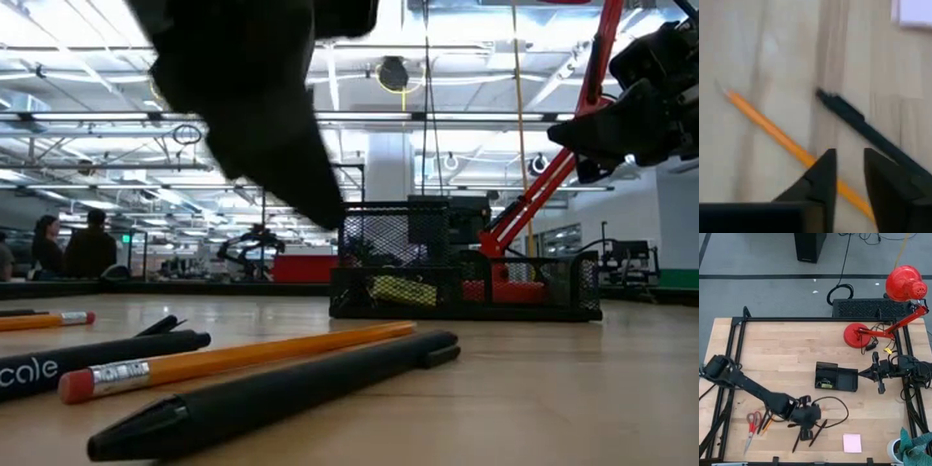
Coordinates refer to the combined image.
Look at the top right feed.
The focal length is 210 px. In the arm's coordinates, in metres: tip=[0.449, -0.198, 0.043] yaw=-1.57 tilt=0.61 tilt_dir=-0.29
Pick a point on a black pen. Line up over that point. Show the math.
Black pen: at (872, 136)
Where the gripper would land: (830, 159)
Gap right in the image ≈ 0.033 m
Gap up in the image ≈ 0.017 m
Image right, in the arm's axes = (cos(yaw), sin(yaw)) = (cos(-1.57), sin(-1.57)) = (0.001, -1.000)
Image up, in the arm's axes = (-sin(yaw), cos(yaw)) = (1.000, 0.001)
Move = gap right × image right + gap up × image up = 0.033 × (0.001, -1.000) + 0.017 × (1.000, 0.001) = (0.017, -0.033) m
New position = tip + move = (0.449, -0.198) + (0.017, -0.033) = (0.466, -0.231) m
Length of the move = √(0.017² + (-0.033)²) = 0.037 m
Lined up before the move (within 0.02 m)? 0.037 ≥ 0.02, so no
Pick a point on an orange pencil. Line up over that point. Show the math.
Orange pencil: at (776, 132)
Where the gripper would land: (830, 159)
Gap right in the image ≈ -0.040 m
Gap up in the image ≈ 0.019 m
Image right, in the arm's axes = (cos(yaw), sin(yaw)) = (cos(-1.57), sin(-1.57)) = (0.001, -1.000)
Image up, in the arm's axes = (-sin(yaw), cos(yaw)) = (1.000, 0.001)
Move = gap right × image right + gap up × image up = -0.040 × (0.001, -1.000) + 0.019 × (1.000, 0.001) = (0.019, 0.040) m
New position = tip + move = (0.449, -0.198) + (0.019, 0.040) = (0.468, -0.158) m
Length of the move = √(0.019² + 0.040²) = 0.044 m
Lined up before the move (within 0.02 m)? 0.044 ≥ 0.02, so no
